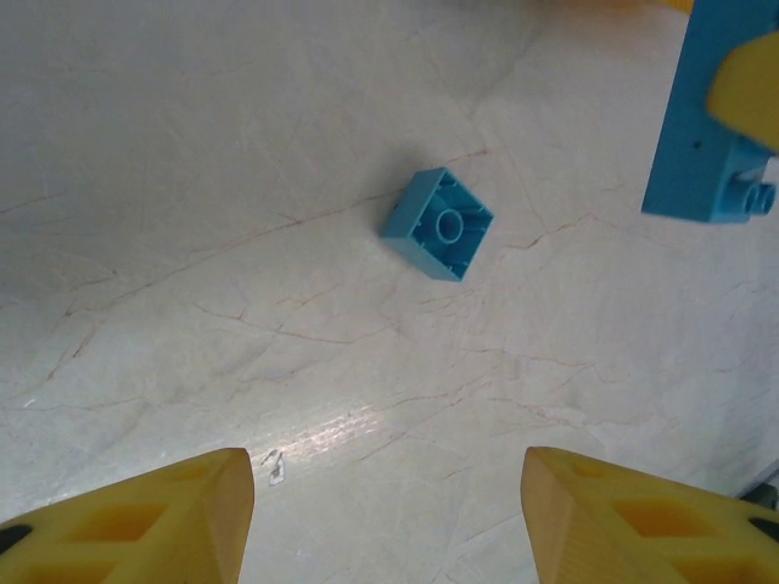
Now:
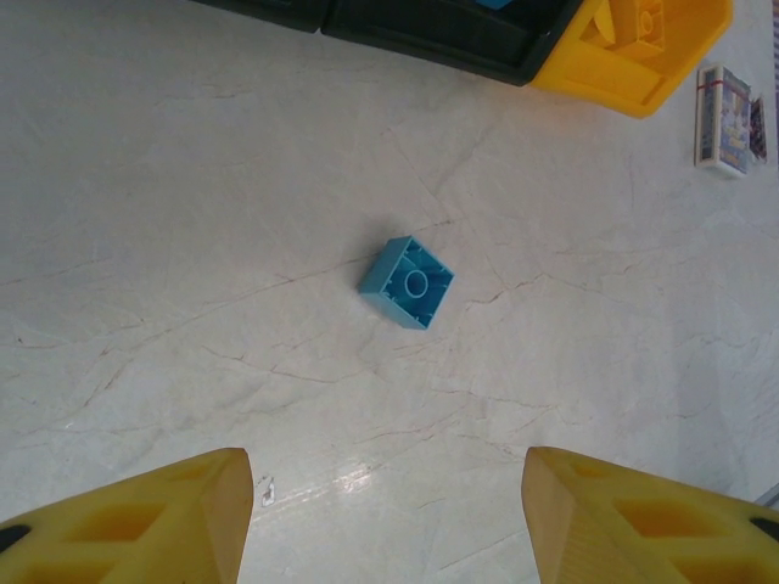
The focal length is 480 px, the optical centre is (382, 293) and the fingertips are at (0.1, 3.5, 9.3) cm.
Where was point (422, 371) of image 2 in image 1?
[451, 328]
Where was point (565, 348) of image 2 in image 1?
[607, 300]
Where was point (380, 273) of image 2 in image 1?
[407, 213]
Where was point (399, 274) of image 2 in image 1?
[429, 215]
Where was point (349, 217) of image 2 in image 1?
[369, 143]
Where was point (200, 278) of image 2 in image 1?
[185, 218]
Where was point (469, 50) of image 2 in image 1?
out of view
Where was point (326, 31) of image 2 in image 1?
out of view
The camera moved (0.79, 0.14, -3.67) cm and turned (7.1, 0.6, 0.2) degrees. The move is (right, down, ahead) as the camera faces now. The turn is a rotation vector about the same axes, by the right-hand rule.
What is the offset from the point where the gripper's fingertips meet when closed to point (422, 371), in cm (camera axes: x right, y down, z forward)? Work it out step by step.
Match in image 1: (451, 328)
Lens distortion: small
With the camera's turn undone = (451, 328) rotated by (-7.1, -0.6, -0.2) degrees = (447, 388)
Shift in x = 447 - 422 = 25 px
Pixels from centre = 447 - 382 = 65 px
Depth = (focal length × move right - pixels from centre × move ahead) / shift = (480 × 0.79 - 65 × (-3.67)) / 25 = (379.2 - (-238.55)) / 25 = 617.75 / 25 = 24.7 cm
Right of the camera = (x - centre x) × depth / focal length = (422 - 382) × 24.7 / 480 = 2.1 cm
Down from the camera = (y - centre y) × depth / focal length = (371 - 293) × 24.7 / 480 = 4.0 cm
Offset = (right, down, depth) - fingertips = (2.1, 4.0, 24.7) - (0.1, 3.5, 9.3) = (2.0, 0.5, 15.4) cm
Would closing now pinch that exact spot? no
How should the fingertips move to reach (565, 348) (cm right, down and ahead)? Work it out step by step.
Match in image 1: (607, 300)
Lens distortion: small
With the camera's turn undone = (607, 300) rotated by (-7.1, -0.6, -0.2) degrees = (603, 359)
Shift in x = 603 - 565 = 38 px
Pixels from centre = 603 - 382 = 221 px
Depth = (focal length × move right - pixels from centre × move ahead) / shift = (480 × 0.79 - 221 × (-3.67)) / 38 = (379.2 - (-811.07)) / 38 = 1190.27 / 38 = 31.3 cm
Right of the camera = (x - centre x) × depth / focal length = (565 - 382) × 31.3 / 480 = 11.9 cm
Down from the camera = (y - centre y) × depth / focal length = (348 - 293) × 31.3 / 480 = 3.6 cm
Offset = (right, down, depth) - fingertips = (11.9, 3.6, 31.3) - (0.1, 3.5, 9.3) = (11.8, 0.1, 22.0) cm
Would closing now pinch that exact spot? no
